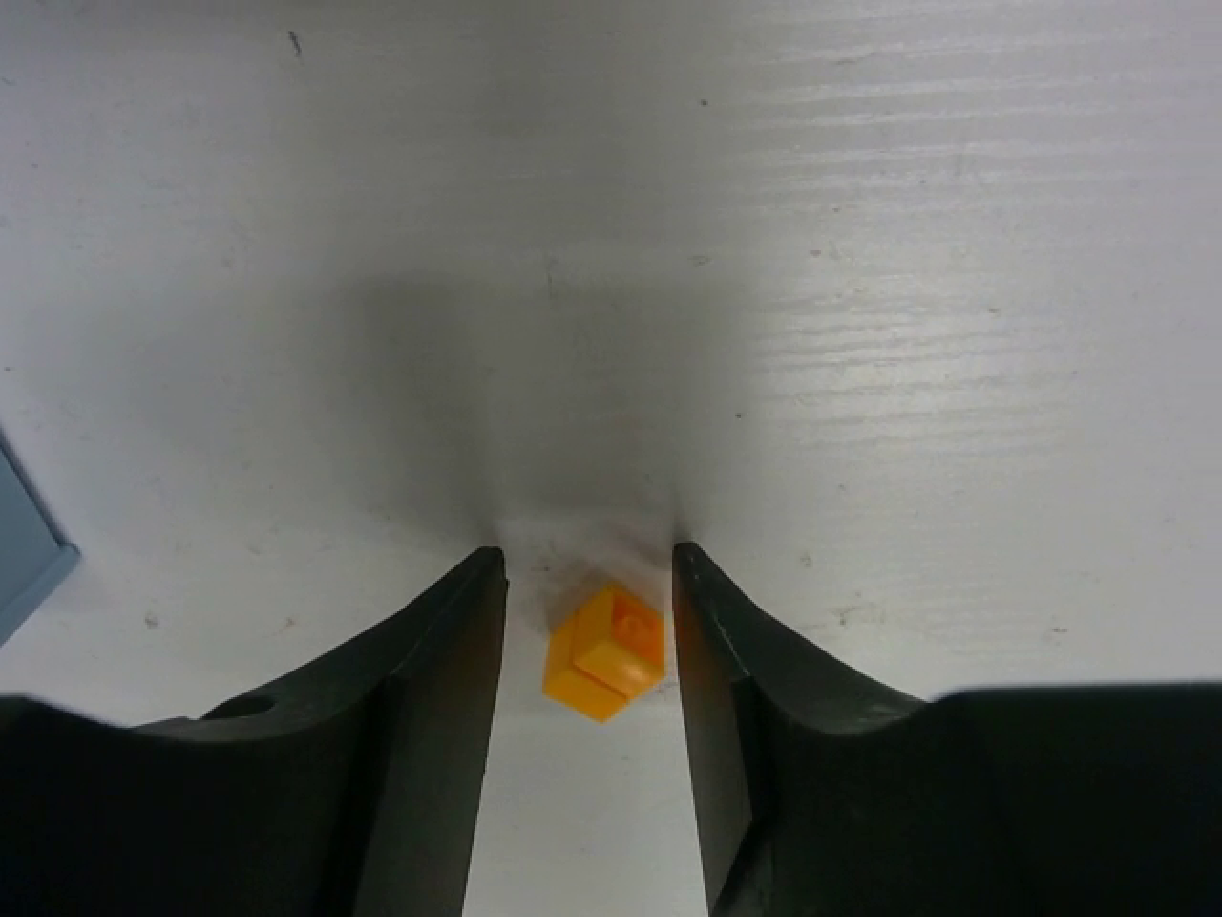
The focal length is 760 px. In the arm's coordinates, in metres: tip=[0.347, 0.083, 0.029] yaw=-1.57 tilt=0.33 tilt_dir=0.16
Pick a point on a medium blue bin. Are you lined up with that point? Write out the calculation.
Medium blue bin: pixel (35, 558)
Going straight down, the gripper lands at: (589, 551)
Offset right in the image ≈ -0.110 m
Offset up in the image ≈ 0.003 m
Image right, in the arm's axes = (cos(yaw), sin(yaw)) = (cos(-1.57), sin(-1.57)) = (0.001, -1.000)
Image up, in the arm's axes = (-sin(yaw), cos(yaw)) = (1.000, 0.001)
Move = offset right × image right + offset up × image up = -0.110 × (0.001, -1.000) + 0.003 × (1.000, 0.001) = (0.003, 0.110) m
Goal = tip + move = (0.347, 0.083) + (0.003, 0.110) = (0.350, 0.193) m
Length of the move = √(0.003² + 0.110²) = 0.110 m
Lined up (within 0.02 m)? 0.110 ≥ 0.02, so no
